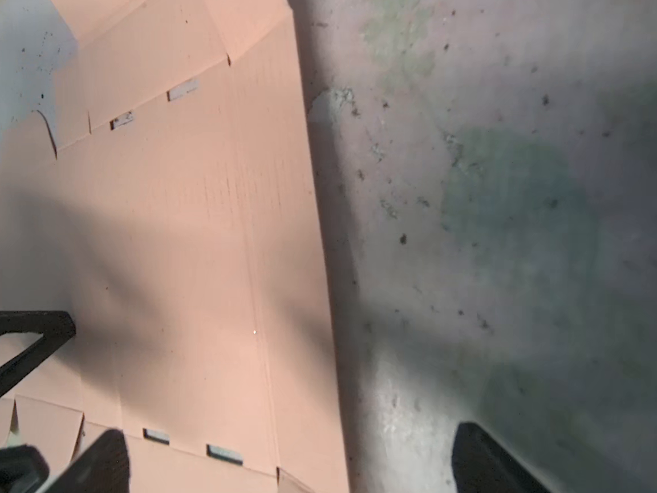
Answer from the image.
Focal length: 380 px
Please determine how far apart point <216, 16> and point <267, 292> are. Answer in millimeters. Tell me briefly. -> Approximately 100 millimetres.
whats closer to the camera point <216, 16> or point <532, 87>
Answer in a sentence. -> Pretty sure it's point <532, 87>.
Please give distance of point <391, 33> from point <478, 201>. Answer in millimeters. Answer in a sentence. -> It comes to 53 millimetres.
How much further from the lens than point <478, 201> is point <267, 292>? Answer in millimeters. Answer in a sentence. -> That's about 32 millimetres.
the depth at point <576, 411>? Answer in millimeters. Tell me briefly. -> About 102 millimetres.
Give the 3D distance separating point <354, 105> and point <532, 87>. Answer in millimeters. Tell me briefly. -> Best guess: 48 millimetres.
